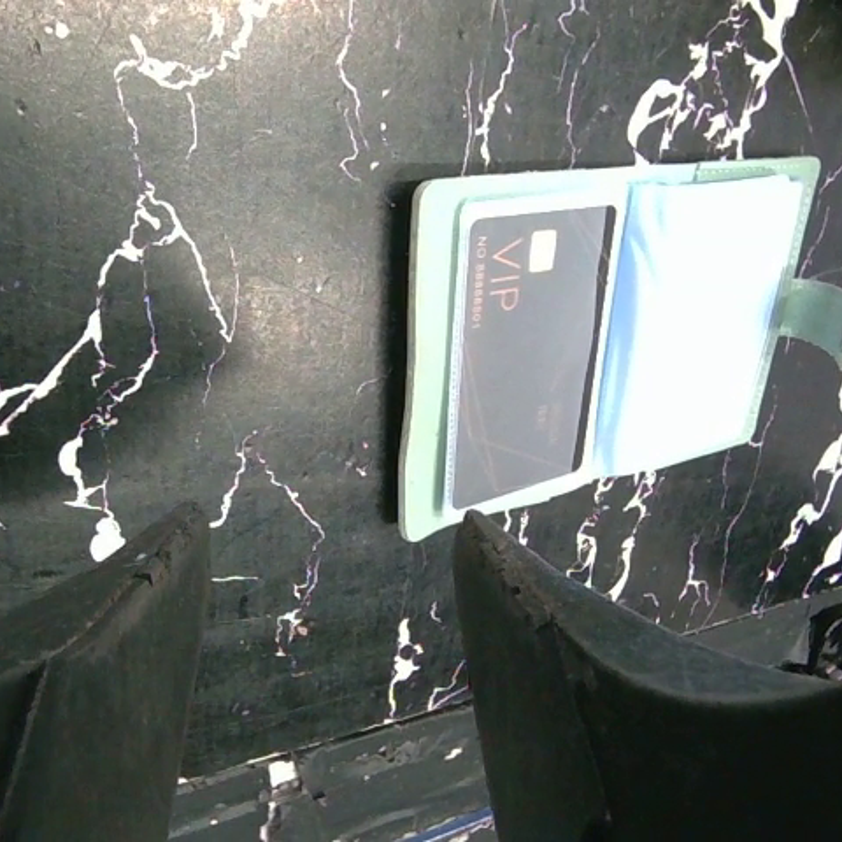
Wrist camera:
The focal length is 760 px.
Report the longest visible dimension of the dark credit card. (Unit: m)
Answer:
0.084 m
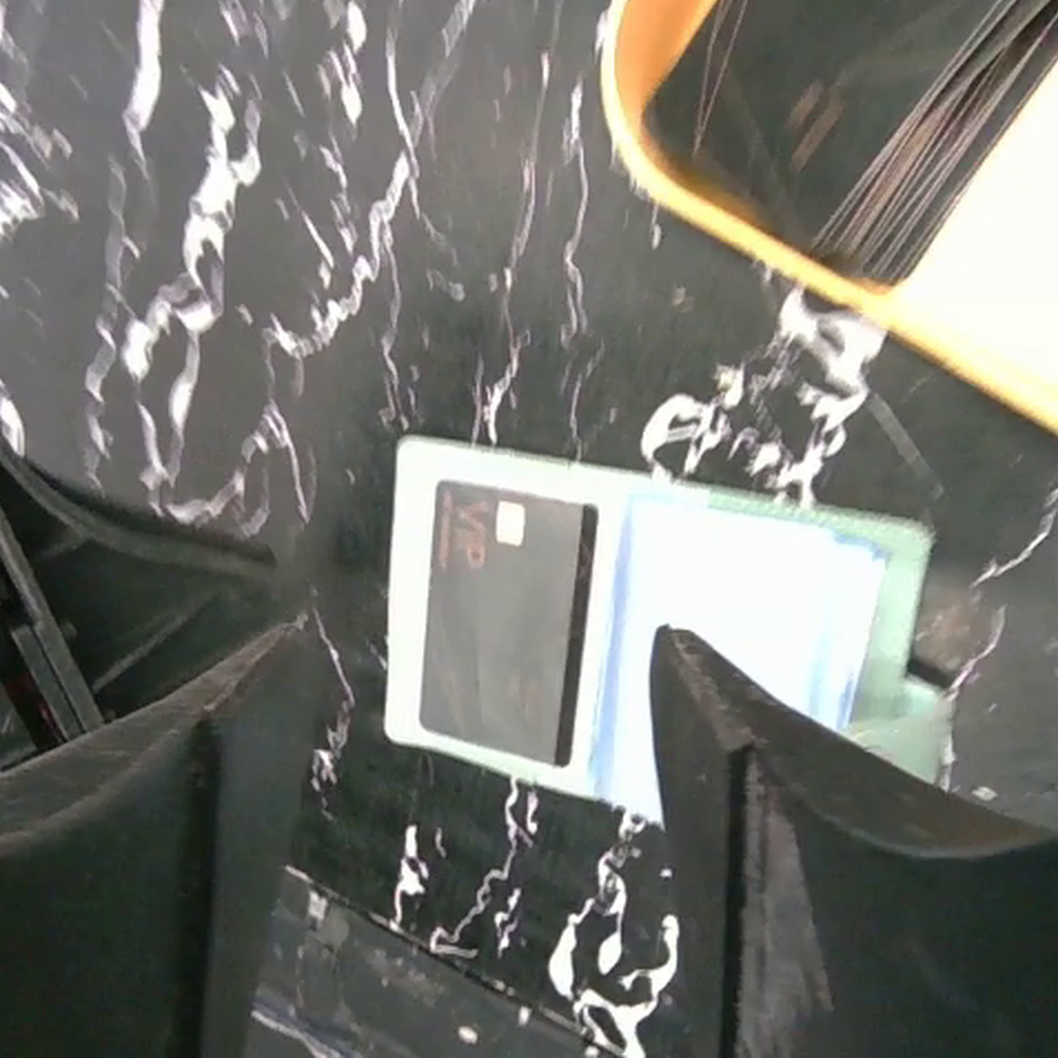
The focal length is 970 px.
Report the longest visible dimension of the black credit card @ x=509, y=560. (Unit: m)
Answer:
0.083 m
